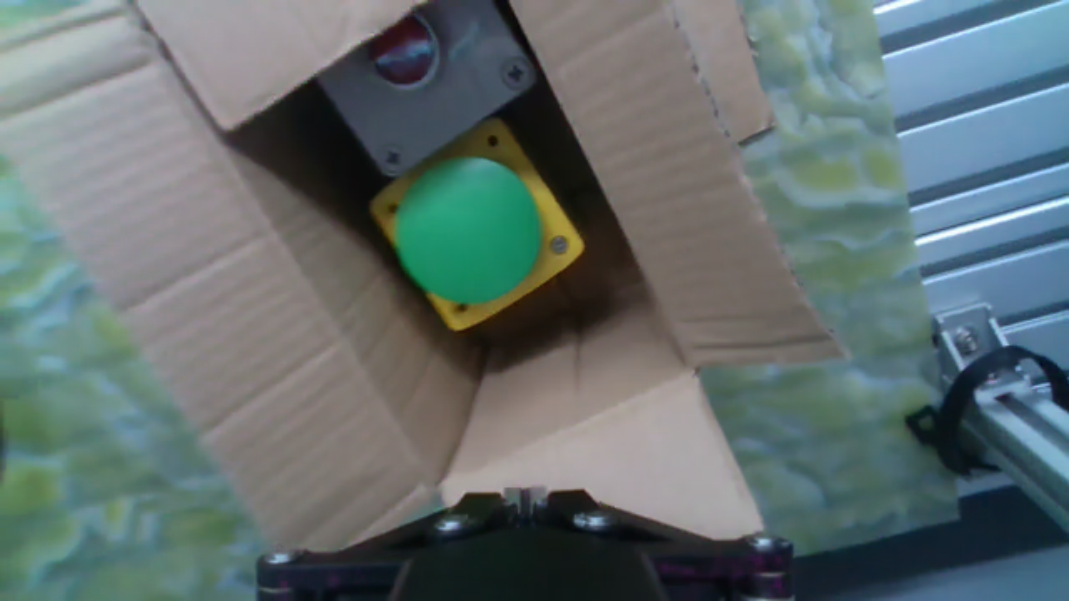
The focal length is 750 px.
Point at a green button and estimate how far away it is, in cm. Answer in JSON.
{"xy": [470, 226], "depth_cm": 30.0}
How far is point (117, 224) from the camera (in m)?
0.232
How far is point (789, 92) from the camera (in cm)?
37.0
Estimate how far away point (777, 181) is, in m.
0.382
